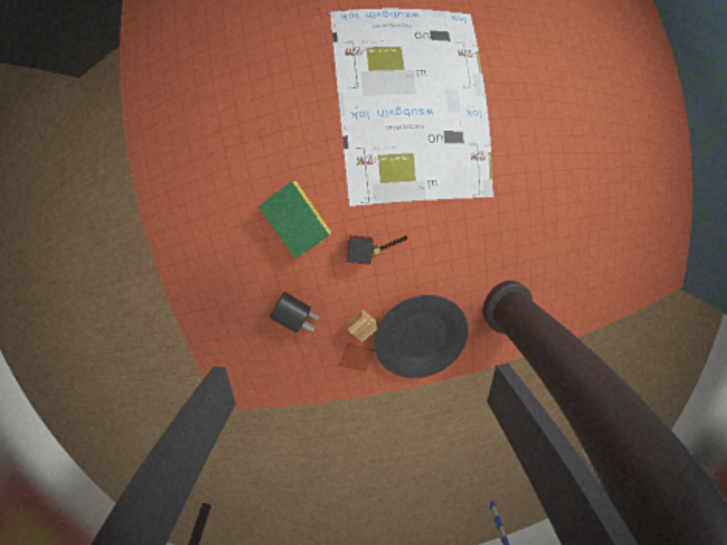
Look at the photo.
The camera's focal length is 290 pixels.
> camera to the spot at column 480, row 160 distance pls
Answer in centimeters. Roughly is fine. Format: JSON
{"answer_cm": 37}
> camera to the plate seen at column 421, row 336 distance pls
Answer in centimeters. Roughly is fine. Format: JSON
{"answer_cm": 45}
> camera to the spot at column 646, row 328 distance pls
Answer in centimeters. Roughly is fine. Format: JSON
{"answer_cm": 142}
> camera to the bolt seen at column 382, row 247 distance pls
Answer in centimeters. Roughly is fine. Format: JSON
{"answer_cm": 39}
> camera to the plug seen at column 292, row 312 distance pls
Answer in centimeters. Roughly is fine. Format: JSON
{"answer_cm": 39}
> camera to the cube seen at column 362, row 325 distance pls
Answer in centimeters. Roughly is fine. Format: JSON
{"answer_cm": 41}
